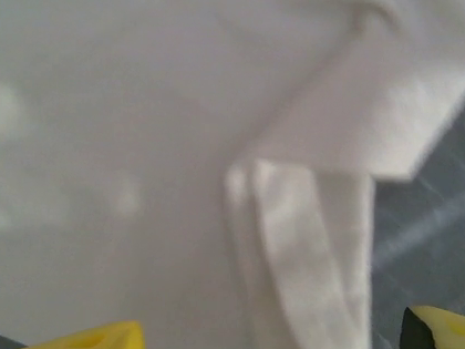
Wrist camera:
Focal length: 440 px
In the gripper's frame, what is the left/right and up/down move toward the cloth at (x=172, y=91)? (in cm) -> 3.3 cm left; 3.3 cm up
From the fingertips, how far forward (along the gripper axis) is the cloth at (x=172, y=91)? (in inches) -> 2.8 in
